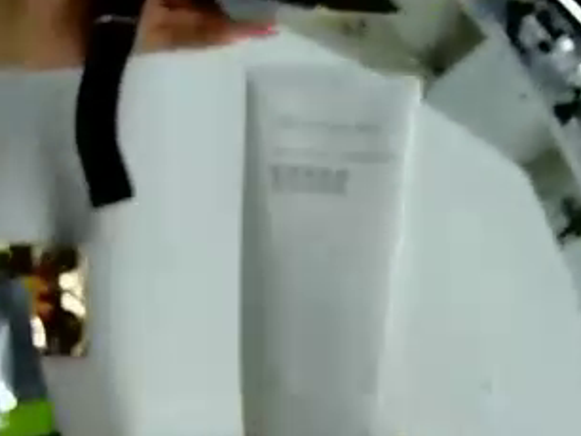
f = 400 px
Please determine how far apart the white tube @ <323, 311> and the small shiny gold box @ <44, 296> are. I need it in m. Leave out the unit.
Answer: 0.170
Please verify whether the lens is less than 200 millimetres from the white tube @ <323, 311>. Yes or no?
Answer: Yes
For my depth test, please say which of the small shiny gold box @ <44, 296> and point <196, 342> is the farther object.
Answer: point <196, 342>
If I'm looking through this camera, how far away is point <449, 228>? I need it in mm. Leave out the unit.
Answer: 481
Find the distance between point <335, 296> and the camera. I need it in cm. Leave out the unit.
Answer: 9.1
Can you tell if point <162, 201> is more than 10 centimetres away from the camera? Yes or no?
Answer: Yes
